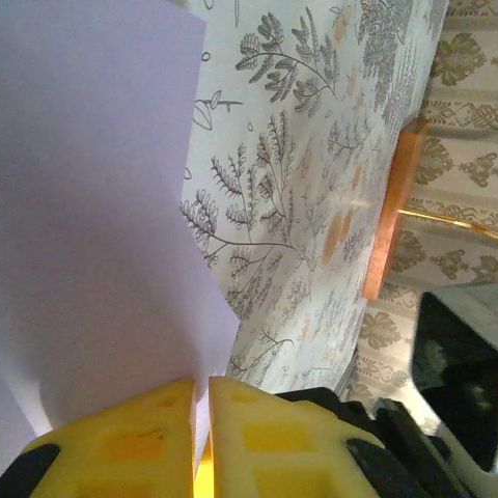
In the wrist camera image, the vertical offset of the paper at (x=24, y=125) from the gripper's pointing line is 0.062 meters up.
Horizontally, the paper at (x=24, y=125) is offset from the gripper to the left.
